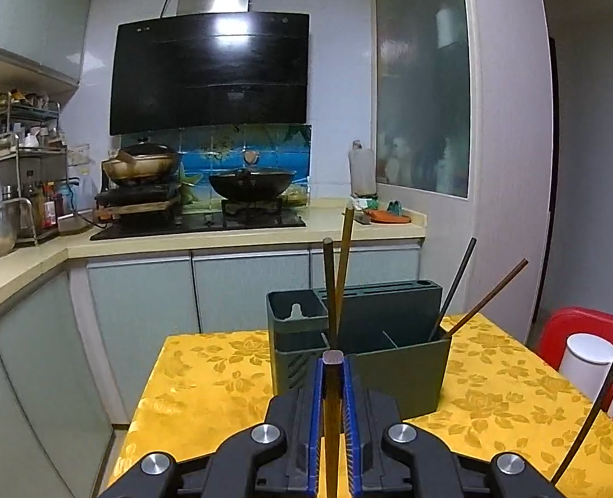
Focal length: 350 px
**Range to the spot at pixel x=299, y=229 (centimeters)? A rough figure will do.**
109 cm

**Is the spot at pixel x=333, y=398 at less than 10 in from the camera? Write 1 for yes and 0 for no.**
1

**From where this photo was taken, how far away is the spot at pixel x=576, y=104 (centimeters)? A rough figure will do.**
158 cm

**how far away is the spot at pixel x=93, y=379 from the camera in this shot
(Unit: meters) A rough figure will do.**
1.04 m

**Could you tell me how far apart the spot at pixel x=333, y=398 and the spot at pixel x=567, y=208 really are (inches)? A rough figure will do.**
94 in

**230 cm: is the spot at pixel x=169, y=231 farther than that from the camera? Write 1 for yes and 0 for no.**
0

